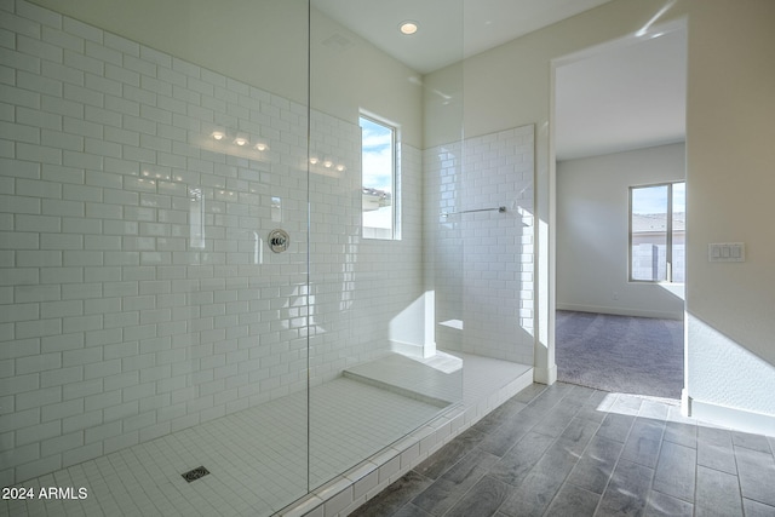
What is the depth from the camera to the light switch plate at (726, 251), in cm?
219.7
